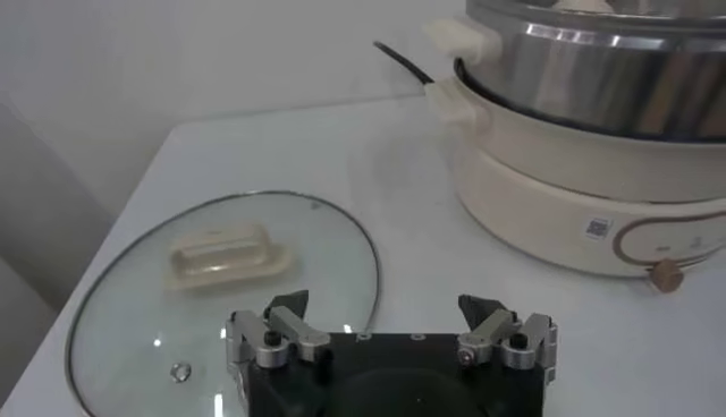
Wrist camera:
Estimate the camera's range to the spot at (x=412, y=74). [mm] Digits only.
653
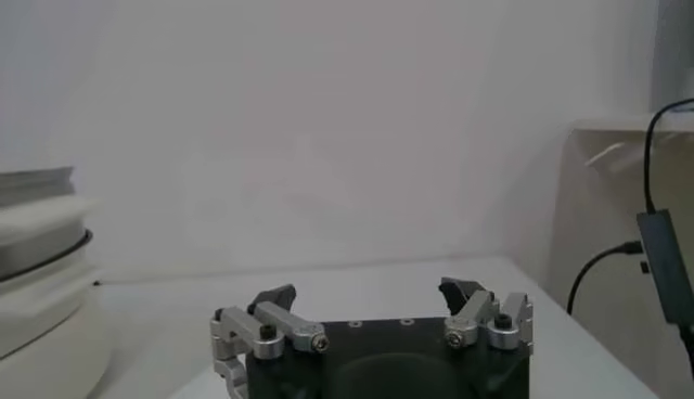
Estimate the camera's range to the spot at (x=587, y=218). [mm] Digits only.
575
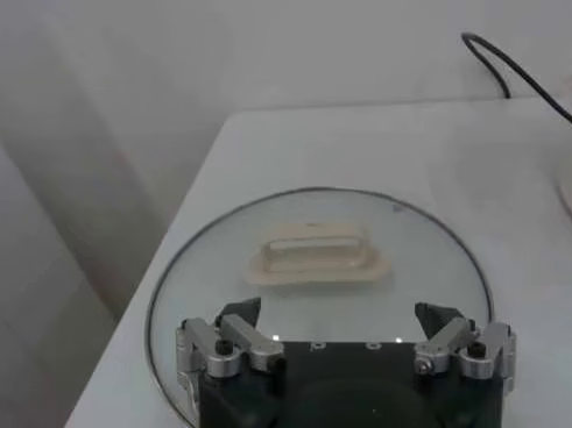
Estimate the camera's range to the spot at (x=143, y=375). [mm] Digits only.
285
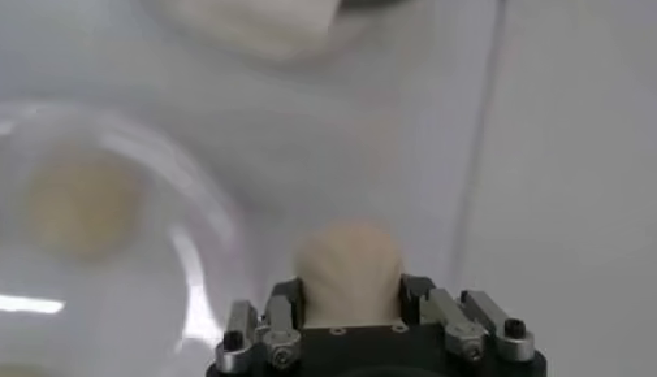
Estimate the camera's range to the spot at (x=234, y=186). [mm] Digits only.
418
